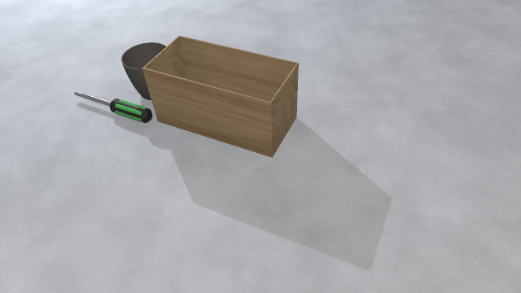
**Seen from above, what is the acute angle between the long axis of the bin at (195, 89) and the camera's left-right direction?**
25°

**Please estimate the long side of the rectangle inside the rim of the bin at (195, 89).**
0.13 m

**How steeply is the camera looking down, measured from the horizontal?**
46°

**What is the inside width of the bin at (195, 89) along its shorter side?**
0.06 m

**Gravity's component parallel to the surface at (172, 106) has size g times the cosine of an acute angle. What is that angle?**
0°

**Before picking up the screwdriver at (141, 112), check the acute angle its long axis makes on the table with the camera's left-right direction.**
26°

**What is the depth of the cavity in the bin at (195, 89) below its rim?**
0.07 m

